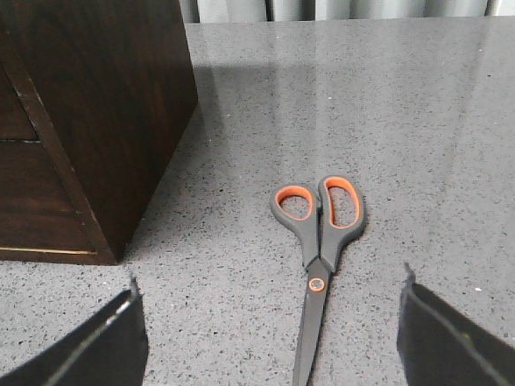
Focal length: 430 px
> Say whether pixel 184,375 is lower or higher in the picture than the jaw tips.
lower
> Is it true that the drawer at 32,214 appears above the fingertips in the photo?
yes
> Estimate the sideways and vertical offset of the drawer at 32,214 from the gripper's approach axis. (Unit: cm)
16.2 to the left, then 4.2 down
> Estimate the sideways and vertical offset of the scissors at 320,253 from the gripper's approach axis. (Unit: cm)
3.8 to the right, then 7.7 down
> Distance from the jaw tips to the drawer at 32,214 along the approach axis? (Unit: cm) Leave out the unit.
17.8
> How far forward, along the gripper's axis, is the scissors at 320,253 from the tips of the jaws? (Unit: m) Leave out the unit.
0.184
